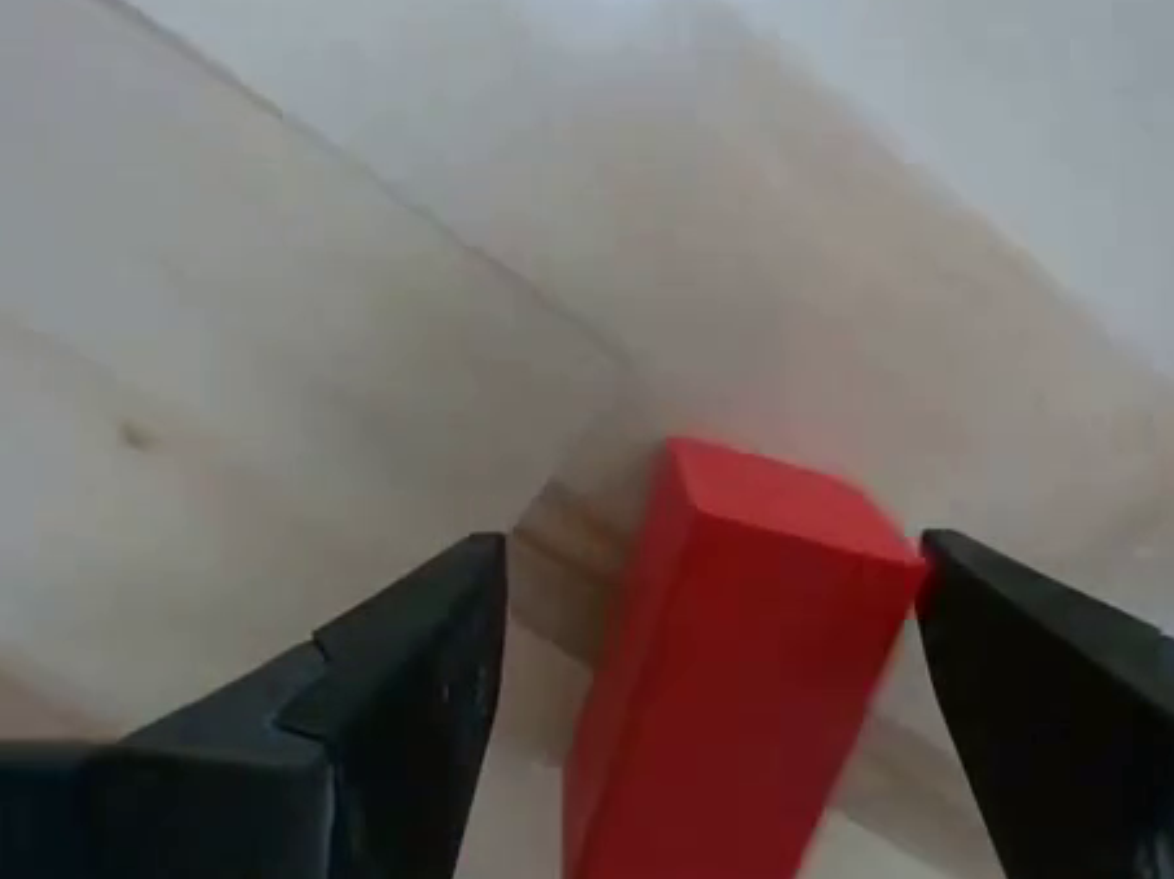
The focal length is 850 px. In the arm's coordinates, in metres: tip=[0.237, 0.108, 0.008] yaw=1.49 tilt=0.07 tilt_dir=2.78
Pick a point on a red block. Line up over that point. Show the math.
Red block: at (732, 644)
Going straight down, the gripper lands at: (714, 574)
Offset right in the image ≈ 0.000 m
Offset up in the image ≈ -0.004 m
Image right, in the arm's axes = (cos(yaw), sin(yaw)) = (cos(1.49), sin(1.49)) = (0.081, 0.997)
Image up, in the arm's axes = (-sin(yaw), cos(yaw)) = (-0.997, 0.081)
Move = offset right · image right + offset up · image up = 0.000 · (0.081, 0.997) + (-0.004) · (-0.997, 0.081) = (0.004, 0.000) m
New position = tip + move = (0.237, 0.108) + (0.004, 0.000) = (0.241, 0.108) m
Length of the move = √(0.004² + 0.000²) = 0.004 m
Lined up before moving (within 0.02 m)? 0.004 < 0.02, so yes
